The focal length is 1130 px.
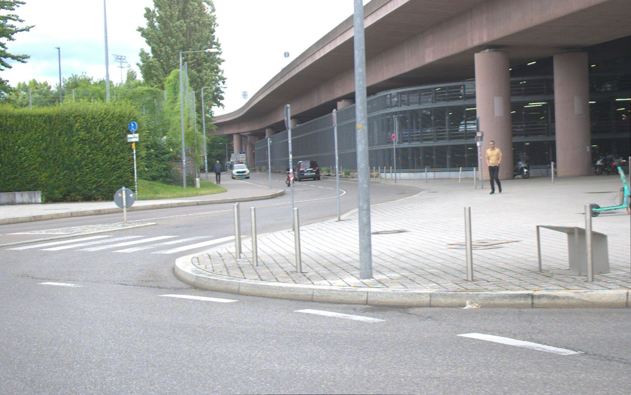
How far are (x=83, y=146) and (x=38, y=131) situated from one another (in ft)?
6.40

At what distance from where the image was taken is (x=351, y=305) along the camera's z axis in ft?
44.5

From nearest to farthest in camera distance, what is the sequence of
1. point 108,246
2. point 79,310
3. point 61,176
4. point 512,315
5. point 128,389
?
point 128,389 < point 512,315 < point 79,310 < point 108,246 < point 61,176

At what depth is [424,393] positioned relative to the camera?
796cm

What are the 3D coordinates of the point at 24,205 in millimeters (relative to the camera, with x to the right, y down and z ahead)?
(-11258, 466, 43834)

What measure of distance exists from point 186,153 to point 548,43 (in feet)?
73.0

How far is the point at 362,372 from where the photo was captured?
8874mm

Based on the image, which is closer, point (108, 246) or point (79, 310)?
point (79, 310)

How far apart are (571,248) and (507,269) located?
10.5 feet

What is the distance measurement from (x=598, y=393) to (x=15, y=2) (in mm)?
45530

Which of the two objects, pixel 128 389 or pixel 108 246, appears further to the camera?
pixel 108 246

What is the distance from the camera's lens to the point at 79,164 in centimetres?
4558

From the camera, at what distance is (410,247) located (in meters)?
19.7

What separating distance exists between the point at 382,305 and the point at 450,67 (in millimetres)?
66407

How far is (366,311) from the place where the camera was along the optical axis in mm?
13075

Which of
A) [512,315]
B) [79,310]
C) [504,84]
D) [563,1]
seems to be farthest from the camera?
[504,84]

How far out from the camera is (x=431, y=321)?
39.2 feet

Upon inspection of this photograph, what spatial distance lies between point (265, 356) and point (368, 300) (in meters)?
3.88

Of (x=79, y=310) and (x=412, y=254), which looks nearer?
(x=79, y=310)

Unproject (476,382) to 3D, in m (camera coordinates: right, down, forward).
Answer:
(1.19, 1.37, 8.23)

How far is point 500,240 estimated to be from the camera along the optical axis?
20136mm

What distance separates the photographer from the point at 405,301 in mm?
13180

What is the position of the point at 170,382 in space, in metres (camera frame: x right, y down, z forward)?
(-1.09, 1.43, 8.61)
